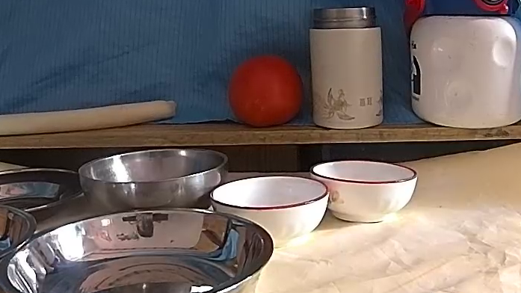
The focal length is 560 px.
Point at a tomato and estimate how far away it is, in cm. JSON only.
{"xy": [266, 90], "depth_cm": 51.3}
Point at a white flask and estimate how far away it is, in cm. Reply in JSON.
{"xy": [347, 69], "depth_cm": 48.6}
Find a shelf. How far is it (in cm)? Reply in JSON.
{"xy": [238, 133], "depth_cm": 51.7}
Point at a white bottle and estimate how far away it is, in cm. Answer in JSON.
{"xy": [466, 54], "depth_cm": 44.5}
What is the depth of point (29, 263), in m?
0.325
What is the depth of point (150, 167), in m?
0.499
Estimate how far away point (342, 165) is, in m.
0.494
